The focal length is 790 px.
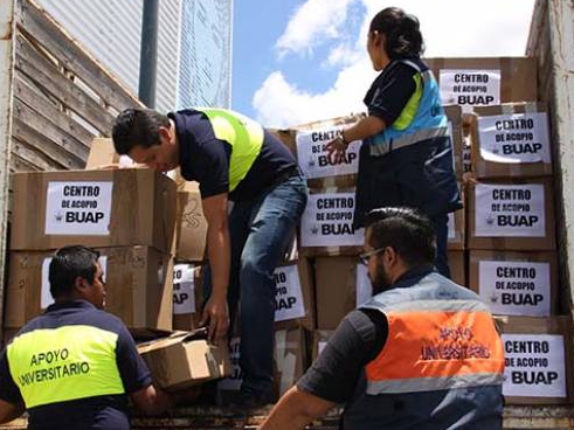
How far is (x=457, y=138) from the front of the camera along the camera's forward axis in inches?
130

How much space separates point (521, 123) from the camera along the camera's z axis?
10.9 feet

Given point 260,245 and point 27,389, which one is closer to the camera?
point 27,389

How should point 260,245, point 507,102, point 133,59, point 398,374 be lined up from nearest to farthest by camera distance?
point 398,374
point 260,245
point 507,102
point 133,59

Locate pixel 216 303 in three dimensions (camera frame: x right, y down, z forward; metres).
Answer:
(-0.26, 0.33, 2.96)

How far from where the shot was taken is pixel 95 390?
2497 millimetres

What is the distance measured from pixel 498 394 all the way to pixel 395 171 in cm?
116

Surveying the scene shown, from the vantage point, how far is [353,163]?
3382 mm

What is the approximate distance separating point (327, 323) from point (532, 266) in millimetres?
844

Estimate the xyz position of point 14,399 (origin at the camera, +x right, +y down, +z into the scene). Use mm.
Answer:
(-933, 631, 2681)

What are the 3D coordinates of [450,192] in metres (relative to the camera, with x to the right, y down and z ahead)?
(0.62, -0.09, 3.00)

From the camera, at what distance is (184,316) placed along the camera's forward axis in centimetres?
344

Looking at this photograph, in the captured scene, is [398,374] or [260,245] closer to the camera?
[398,374]

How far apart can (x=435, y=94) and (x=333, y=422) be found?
1339 millimetres

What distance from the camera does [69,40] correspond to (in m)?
3.88

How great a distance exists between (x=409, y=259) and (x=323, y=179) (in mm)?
1269

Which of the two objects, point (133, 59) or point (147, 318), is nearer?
point (147, 318)

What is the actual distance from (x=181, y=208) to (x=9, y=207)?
75cm

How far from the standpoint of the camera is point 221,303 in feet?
9.73

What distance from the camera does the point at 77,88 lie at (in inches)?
158

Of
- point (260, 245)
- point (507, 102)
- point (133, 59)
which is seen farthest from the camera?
point (133, 59)

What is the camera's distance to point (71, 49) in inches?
154

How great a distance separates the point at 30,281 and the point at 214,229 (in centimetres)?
82
